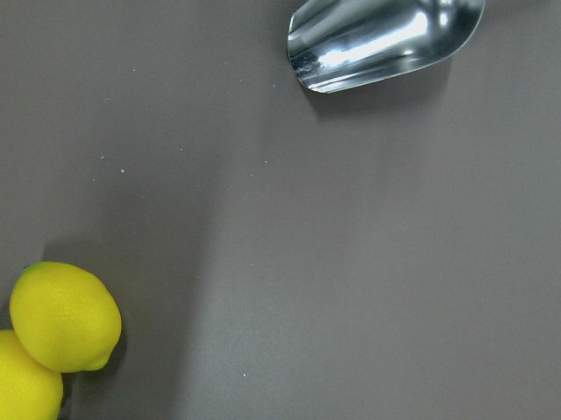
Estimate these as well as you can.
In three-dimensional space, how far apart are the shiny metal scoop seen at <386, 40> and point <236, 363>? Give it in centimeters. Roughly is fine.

29 cm

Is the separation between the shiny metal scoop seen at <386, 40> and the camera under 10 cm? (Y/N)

N

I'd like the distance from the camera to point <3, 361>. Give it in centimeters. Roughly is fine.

28 cm

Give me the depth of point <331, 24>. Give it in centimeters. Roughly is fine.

31 cm

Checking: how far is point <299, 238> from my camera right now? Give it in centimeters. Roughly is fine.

34 cm

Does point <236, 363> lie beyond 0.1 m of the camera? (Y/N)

Y

